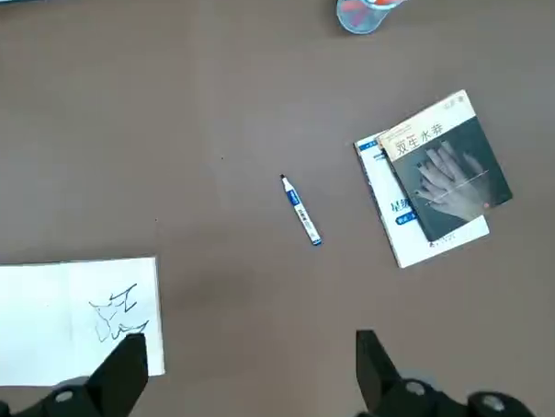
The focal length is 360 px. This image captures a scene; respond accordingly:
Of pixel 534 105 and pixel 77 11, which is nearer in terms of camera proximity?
pixel 77 11

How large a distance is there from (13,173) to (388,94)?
65.7 centimetres

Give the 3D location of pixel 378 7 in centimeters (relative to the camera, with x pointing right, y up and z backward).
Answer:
(14.8, 29.5, -52.2)

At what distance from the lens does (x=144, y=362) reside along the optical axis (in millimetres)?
143

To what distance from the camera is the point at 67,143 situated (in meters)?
0.596

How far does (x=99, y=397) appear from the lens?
0.106m

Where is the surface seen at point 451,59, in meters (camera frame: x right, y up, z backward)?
(0.307, 0.262, -0.625)

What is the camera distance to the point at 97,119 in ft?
1.957

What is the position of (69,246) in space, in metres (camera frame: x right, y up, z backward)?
(-0.359, -0.065, -0.607)

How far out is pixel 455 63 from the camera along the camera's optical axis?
62.6 centimetres

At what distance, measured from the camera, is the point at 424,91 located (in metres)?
0.626

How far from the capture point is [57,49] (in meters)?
0.586

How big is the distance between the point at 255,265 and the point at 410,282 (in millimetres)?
281

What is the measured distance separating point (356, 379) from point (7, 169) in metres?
0.713

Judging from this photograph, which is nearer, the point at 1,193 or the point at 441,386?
the point at 1,193

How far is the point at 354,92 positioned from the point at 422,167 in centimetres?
17.4

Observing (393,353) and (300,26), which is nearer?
(300,26)

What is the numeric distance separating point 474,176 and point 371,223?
0.193 meters

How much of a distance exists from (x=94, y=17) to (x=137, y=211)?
1.082 feet

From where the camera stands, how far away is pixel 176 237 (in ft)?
2.023

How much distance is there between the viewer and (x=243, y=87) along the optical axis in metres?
0.607
